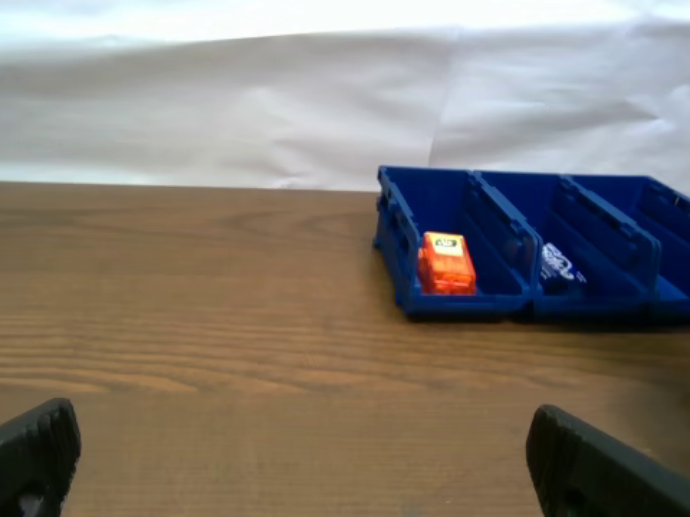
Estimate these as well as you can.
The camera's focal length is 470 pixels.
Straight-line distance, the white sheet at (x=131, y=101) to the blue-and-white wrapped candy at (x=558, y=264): 19.5 in.
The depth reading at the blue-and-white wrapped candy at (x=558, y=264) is 17.6 in.
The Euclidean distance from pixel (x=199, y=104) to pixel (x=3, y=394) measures 15.0 in.
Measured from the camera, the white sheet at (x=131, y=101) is 20.9 in away.
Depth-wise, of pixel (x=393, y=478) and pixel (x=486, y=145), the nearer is pixel (x=393, y=478).
